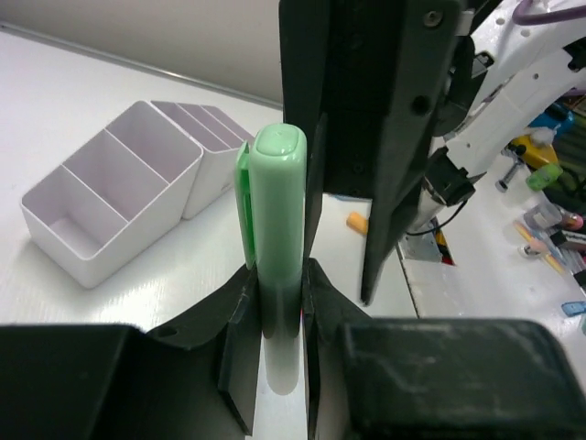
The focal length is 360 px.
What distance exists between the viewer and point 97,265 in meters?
0.35

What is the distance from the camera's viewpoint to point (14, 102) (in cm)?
47.2

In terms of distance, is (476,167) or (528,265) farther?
(528,265)

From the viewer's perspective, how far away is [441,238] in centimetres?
68.6

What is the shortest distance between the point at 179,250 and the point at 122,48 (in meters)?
0.46

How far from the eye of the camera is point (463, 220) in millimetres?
753

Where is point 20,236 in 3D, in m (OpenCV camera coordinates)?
(-0.296, 0.013, 0.381)

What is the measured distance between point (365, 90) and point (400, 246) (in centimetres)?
51.1

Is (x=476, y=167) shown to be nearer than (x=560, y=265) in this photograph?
Yes

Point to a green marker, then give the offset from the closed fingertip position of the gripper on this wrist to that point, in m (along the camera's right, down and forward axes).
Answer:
(279, 202), offset (0.002, -0.022, -0.060)

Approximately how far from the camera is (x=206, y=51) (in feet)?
2.28

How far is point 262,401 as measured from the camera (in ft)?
1.28

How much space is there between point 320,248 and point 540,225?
624 millimetres

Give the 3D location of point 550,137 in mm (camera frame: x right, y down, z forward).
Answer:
(2011, -690, 2785)

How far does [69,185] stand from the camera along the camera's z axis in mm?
363

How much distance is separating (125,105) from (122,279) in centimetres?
29.6

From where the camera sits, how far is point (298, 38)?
139 mm

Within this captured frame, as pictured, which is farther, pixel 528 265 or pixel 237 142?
pixel 528 265
